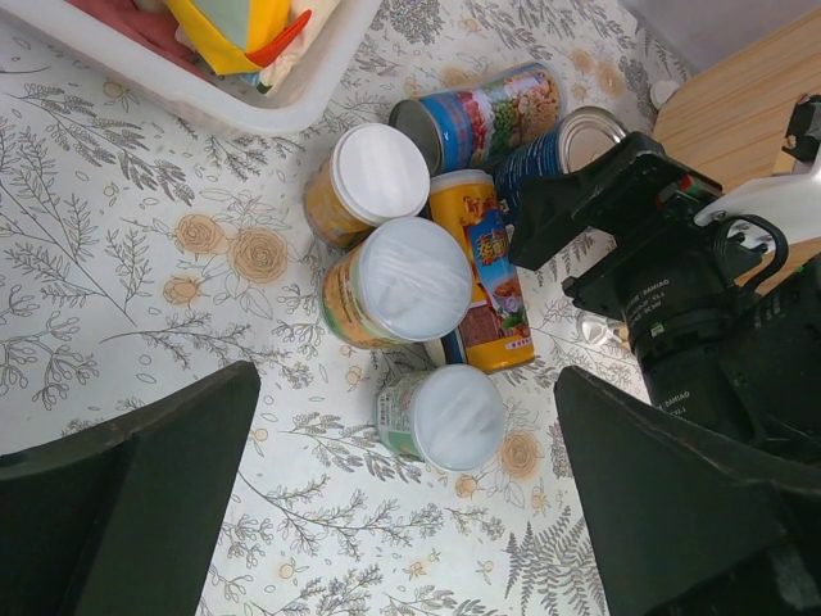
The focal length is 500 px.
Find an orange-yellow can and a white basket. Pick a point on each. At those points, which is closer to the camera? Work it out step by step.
Orange-yellow can: at (494, 330), depth ≈ 34.6 cm
White basket: at (228, 108), depth ≈ 23.9 cm
Depths: 23.9 < 34.6
Closer to the camera: white basket
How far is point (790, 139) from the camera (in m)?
0.224
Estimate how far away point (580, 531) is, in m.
0.434
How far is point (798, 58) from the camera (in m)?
0.417
